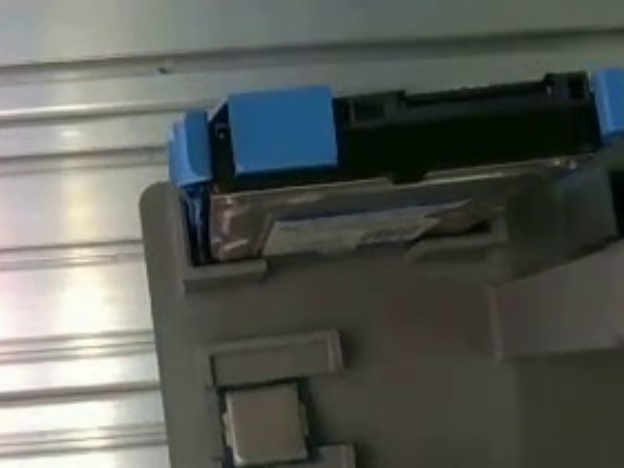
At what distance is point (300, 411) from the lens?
35.6 cm

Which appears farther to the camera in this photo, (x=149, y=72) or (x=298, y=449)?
(x=149, y=72)

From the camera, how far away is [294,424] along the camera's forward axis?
0.35 metres

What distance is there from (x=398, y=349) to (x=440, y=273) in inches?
1.45

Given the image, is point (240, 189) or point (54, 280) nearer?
point (240, 189)

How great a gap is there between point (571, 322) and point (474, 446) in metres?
0.09

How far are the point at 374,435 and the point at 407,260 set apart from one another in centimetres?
7.4

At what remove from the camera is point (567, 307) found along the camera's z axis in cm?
30.0

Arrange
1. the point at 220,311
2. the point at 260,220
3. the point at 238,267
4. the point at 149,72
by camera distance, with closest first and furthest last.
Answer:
the point at 260,220 < the point at 238,267 < the point at 220,311 < the point at 149,72

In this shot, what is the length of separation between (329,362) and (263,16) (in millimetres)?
154

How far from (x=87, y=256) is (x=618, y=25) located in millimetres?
254

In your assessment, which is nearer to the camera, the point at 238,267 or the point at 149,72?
the point at 238,267

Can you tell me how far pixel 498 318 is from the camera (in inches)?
14.88

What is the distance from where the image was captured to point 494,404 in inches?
14.69

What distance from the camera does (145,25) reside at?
391 millimetres

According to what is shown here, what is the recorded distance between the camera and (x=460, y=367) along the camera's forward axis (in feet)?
1.23

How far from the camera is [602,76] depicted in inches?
9.09

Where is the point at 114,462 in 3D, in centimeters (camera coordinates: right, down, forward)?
(-8.3, 9.6, 35.9)

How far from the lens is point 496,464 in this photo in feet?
1.21

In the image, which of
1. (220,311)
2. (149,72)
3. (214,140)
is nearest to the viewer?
(214,140)

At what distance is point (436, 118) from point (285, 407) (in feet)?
0.53

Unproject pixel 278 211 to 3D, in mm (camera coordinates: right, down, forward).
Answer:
(-10, -6, 255)

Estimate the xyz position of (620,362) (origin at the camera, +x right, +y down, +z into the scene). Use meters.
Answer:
(0.132, 0.056, 0.384)
